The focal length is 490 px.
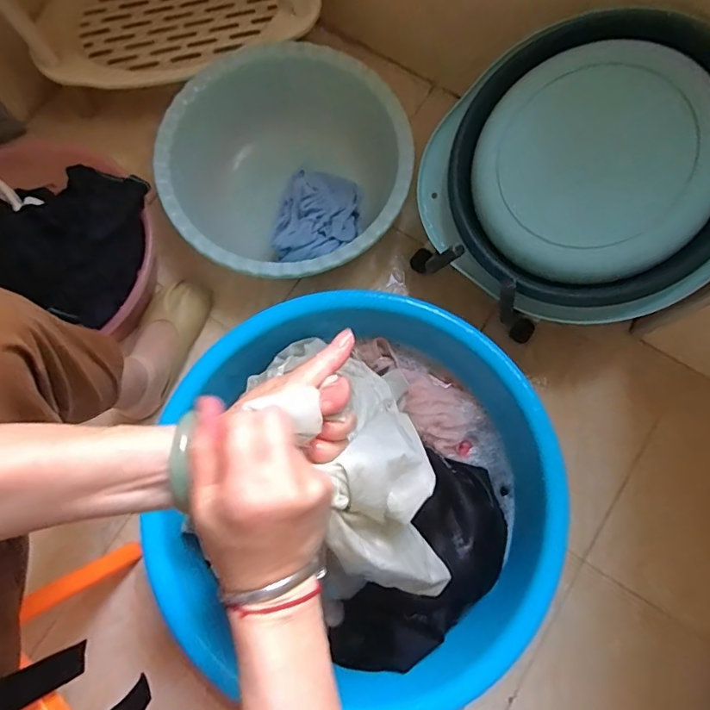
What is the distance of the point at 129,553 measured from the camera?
69.3cm

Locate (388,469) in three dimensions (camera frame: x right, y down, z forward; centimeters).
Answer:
(2.6, 8.8, 37.7)

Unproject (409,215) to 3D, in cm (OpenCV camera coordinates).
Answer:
(9.3, -23.7, 82.8)

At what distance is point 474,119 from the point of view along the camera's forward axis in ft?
2.070

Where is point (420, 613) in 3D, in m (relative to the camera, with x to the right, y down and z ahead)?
(0.081, 0.320, 0.603)

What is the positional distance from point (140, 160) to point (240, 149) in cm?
21.5

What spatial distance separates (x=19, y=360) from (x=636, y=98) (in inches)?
26.24

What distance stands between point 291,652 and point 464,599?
399 mm

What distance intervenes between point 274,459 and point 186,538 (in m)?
0.393

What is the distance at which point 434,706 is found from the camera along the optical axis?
0.519 meters

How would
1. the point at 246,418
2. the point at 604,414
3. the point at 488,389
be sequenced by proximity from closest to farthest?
the point at 246,418 → the point at 488,389 → the point at 604,414

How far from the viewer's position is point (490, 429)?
2.184 feet

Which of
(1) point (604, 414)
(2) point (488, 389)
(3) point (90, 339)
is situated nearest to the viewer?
(3) point (90, 339)

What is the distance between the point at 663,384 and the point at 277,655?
2.354ft

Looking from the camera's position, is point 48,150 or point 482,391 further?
point 48,150

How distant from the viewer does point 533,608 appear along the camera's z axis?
541 millimetres

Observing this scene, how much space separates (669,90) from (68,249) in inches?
29.53

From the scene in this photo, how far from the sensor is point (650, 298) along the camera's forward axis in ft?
1.912

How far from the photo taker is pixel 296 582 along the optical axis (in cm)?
29.2

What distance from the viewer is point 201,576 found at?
1.884 feet

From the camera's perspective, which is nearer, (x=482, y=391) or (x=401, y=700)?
(x=401, y=700)

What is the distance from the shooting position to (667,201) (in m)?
0.543

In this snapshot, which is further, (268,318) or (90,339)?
(268,318)
